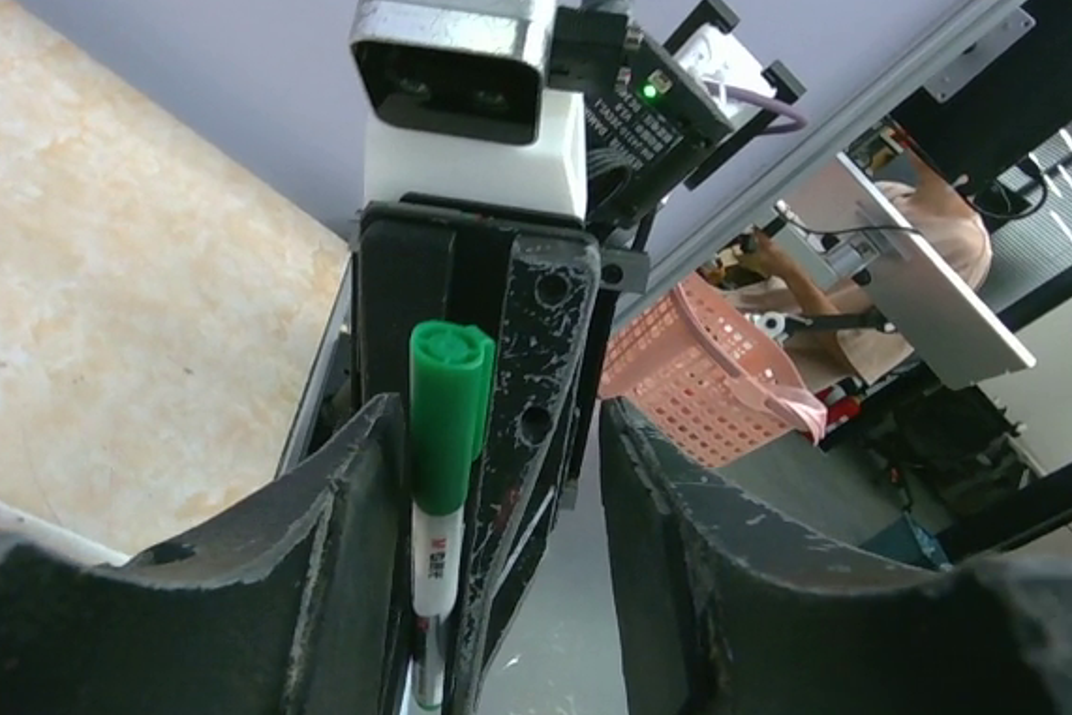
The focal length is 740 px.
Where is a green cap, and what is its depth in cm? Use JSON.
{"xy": [449, 355], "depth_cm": 11.3}
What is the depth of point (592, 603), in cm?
66.8
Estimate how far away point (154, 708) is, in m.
0.050
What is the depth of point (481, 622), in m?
0.168
